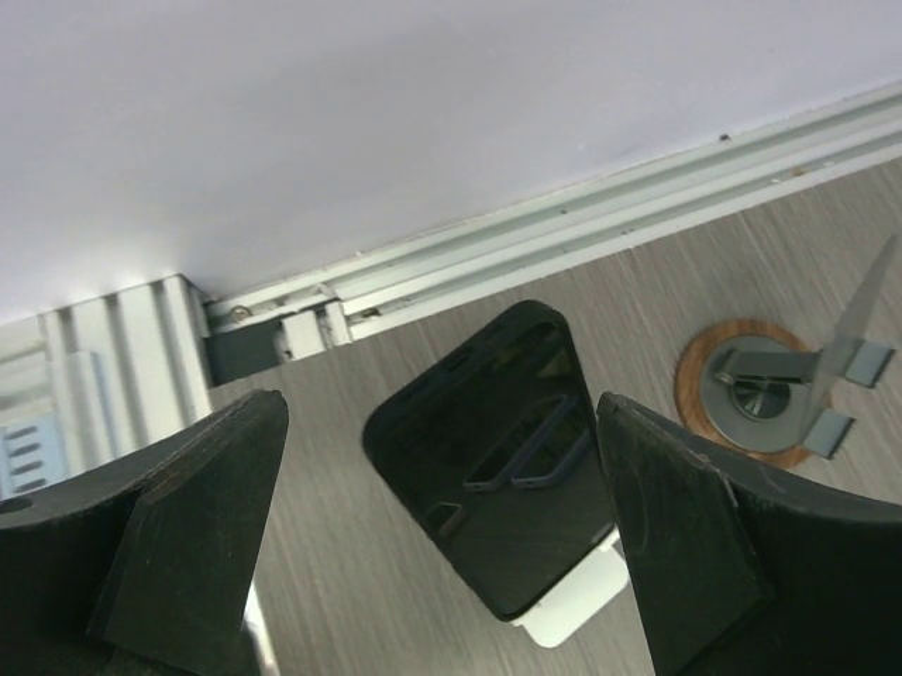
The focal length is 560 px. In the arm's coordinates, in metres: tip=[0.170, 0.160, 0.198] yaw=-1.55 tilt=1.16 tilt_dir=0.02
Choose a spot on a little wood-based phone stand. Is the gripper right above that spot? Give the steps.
Little wood-based phone stand: pixel (761, 397)
Spot straight below the gripper: (438, 458)
Error right in the picture ≈ 0.189 m
Error up in the picture ≈ 0.033 m
Picture right, in the arm's axes = (cos(yaw), sin(yaw)) = (cos(-1.55), sin(-1.55)) = (0.021, -1.000)
Picture up, in the arm's axes = (-sin(yaw), cos(yaw)) = (1.000, 0.021)
Move = error right × picture right + error up × picture up = 0.189 × (0.021, -1.000) + 0.033 × (1.000, 0.021) = (0.037, -0.188) m
New position = tip + move = (0.170, 0.160) + (0.037, -0.188) = (0.207, -0.028) m
Length of the move = √(0.037² + (-0.188)²) = 0.192 m
Lined up (within 0.02 m)? 0.192 ≥ 0.02, so no
